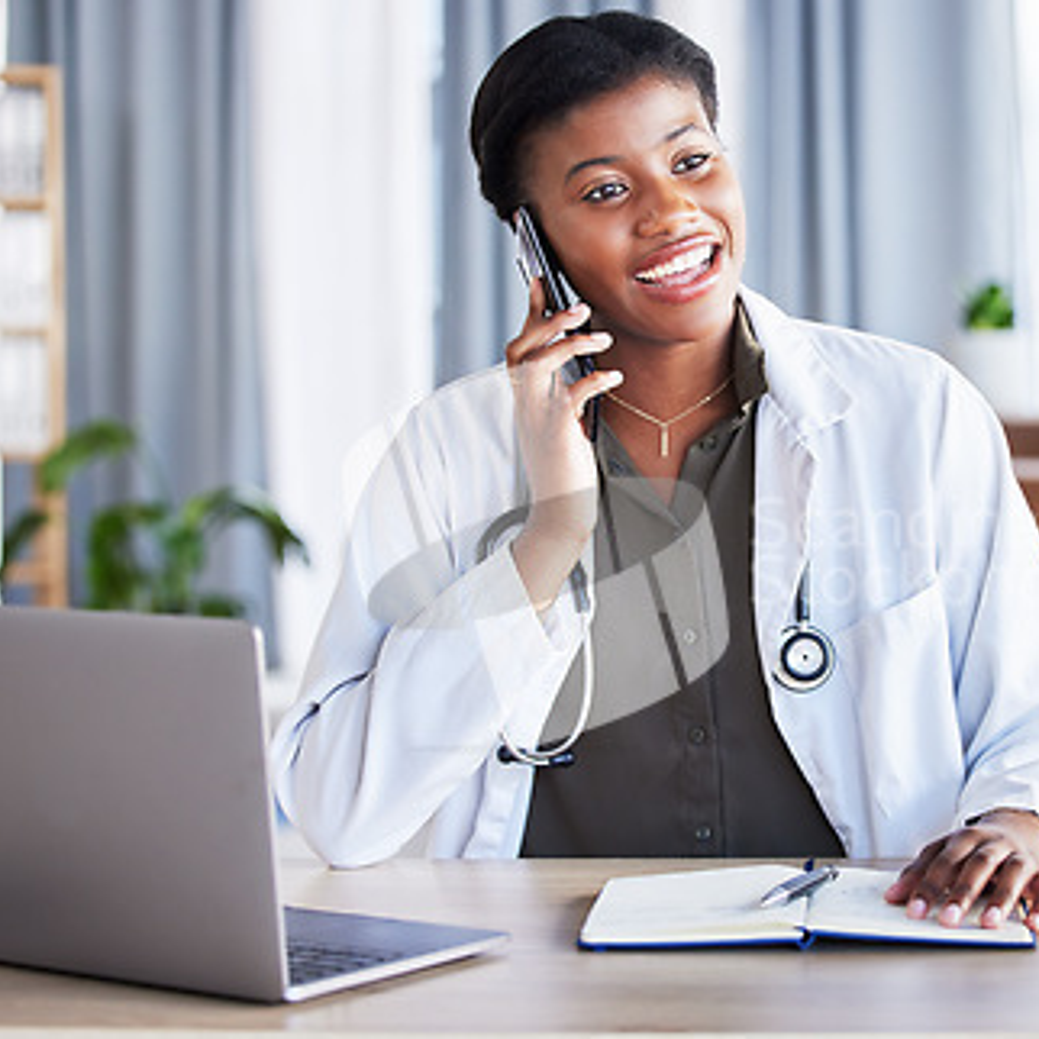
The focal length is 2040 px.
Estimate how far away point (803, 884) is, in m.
1.498
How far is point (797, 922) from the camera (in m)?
1.457
